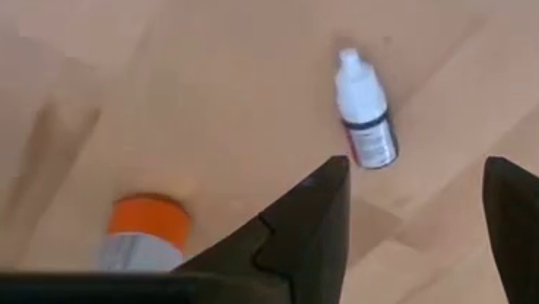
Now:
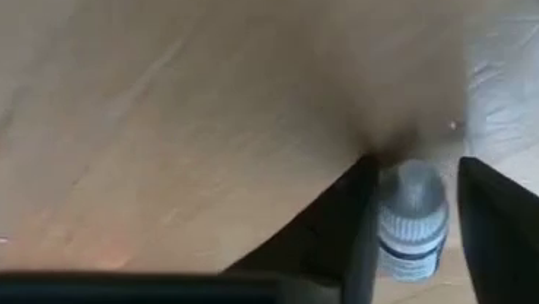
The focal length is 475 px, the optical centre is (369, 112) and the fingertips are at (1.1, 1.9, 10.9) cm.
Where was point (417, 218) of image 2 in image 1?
[355, 82]
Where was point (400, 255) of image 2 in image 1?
[354, 125]
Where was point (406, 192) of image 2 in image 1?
[345, 64]
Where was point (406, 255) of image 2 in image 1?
[359, 124]
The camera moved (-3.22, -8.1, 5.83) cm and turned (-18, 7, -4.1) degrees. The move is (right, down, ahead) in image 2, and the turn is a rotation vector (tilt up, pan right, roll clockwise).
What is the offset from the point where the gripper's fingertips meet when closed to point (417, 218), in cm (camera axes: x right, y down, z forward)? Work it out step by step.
In image 1: (355, 82)
Lens distortion: small
With the camera's turn undone = (355, 82) rotated by (18, -7, 4.1) degrees = (301, -81)
Disparity in y = -81 − 218 = -299 px
Pixels from centre = -81 − 112 = -193 px
Depth = (focal length × move down − pixels from centre × move ahead) / disparity = (475 × (-8.1) − (-193) × 5.83) / (-299) = (-3847.5 − (-1125.19)) / (-299) = -2722.31 / (-299) = 9.1 cm
Right of the camera = (x − centre x) × depth / focal length = (417 − 369) × 9.1 / 475 = 0.9 cm
Down from the camera = (y − centre y) × depth / focal length = (218 − 112) × 9.1 / 475 = 2.0 cm
Offset = (right, down, depth) − fingertips = (0.9, 2.0, 9.1) − (1.1, 1.9, 10.9) = (-0.2, 0.1, -1.8) cm
If I closed now, would that point be between the fingertips? yes
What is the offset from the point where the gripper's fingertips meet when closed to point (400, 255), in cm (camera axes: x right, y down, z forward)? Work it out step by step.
In image 1: (354, 125)
Lens distortion: small
With the camera's turn undone = (354, 125) rotated by (18, -7, 4.1) degrees = (298, -32)
Disparity in y = -32 − 255 = -287 px
Pixels from centre = -32 − 112 = -144 px
Depth = (focal length × move down − pixels from centre × move ahead) / disparity = (475 × (-8.1) − (-144) × 5.83) / (-287) = (-3847.5 − (-839.52)) / (-287) = -3007.98 / (-287) = 10.5 cm
Right of the camera = (x − centre x) × depth / focal length = (400 − 369) × 10.5 / 475 = 0.7 cm
Down from the camera = (y − centre y) × depth / focal length = (255 − 112) × 10.5 / 475 = 3.2 cm
Offset = (right, down, depth) − fingertips = (0.7, 3.2, 10.5) − (1.1, 1.9, 10.9) = (-0.4, 1.3, -0.4) cm
If I closed now, would that point be between the fingertips? maybe
